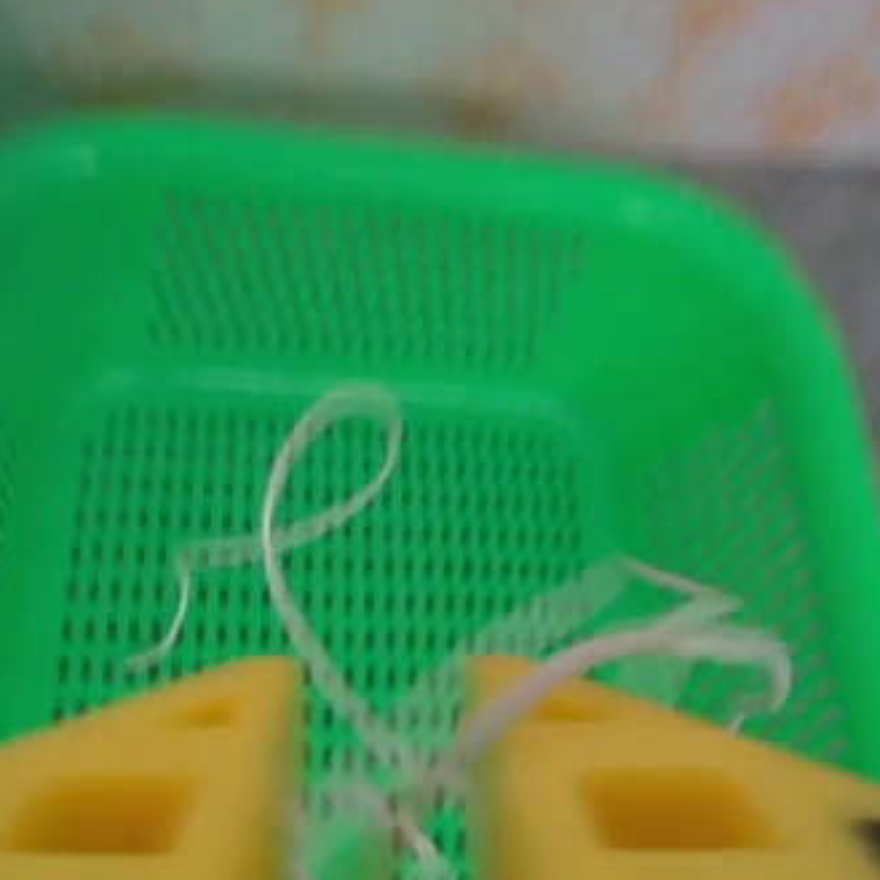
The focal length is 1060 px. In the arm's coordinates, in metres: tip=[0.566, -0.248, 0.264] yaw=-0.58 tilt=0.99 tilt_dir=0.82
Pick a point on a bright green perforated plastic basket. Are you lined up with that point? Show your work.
Bright green perforated plastic basket: at (327, 164)
Where the gripper would land if it went straight down: (187, 843)
Gap right in the picture ≈ 0.019 m
Gap up in the picture ≈ 0.172 m
Picture right, in the arm's axes = (cos(yaw), sin(yaw)) = (cos(-0.58), sin(-0.58)) = (0.836, -0.548)
Picture up, in the arm's axes = (-sin(yaw), cos(yaw)) = (0.548, 0.836)
Move = gap right · picture right + gap up · picture up = 0.019 · (0.836, -0.548) + 0.172 · (0.548, 0.836) = (0.110, 0.133) m
Goal = tip + move = (0.566, -0.248) + (0.110, 0.133) = (0.676, -0.115) m
Distance to move = √(0.110² + 0.133²) = 0.173 m
Lined up (within 0.02 m)? 0.173 ≥ 0.02, so no
